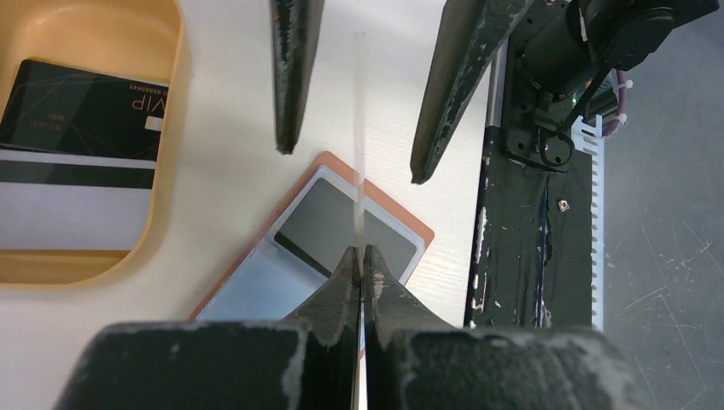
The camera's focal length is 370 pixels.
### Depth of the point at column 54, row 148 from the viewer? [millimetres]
The z-distance from the camera to the point at column 54, row 148 is 208 mm.

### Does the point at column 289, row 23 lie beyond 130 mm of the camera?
no

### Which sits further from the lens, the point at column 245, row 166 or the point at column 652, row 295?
Looking at the point at column 652, row 295 and the point at column 245, row 166, the one further back is the point at column 652, row 295.

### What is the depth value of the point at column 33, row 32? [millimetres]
Seen from the camera, the point at column 33, row 32 lies at a depth of 227 mm.

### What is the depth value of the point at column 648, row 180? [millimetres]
The camera is separated from the point at column 648, row 180 by 369 mm.

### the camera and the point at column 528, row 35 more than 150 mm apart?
yes

